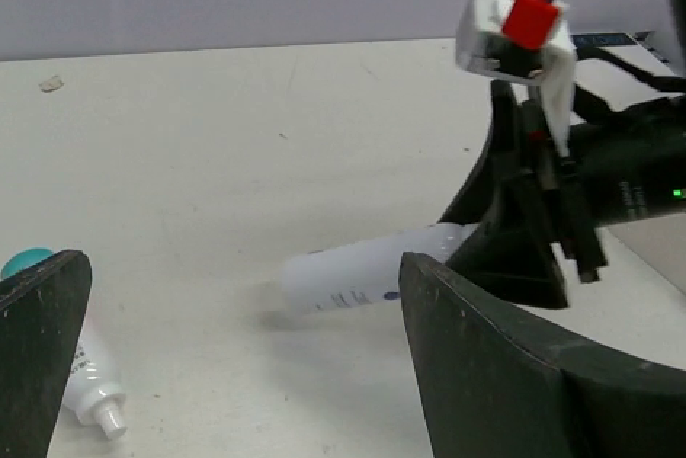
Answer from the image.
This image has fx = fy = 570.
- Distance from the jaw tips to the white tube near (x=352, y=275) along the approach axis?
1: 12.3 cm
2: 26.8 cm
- 1
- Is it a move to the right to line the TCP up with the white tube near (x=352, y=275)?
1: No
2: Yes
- 2
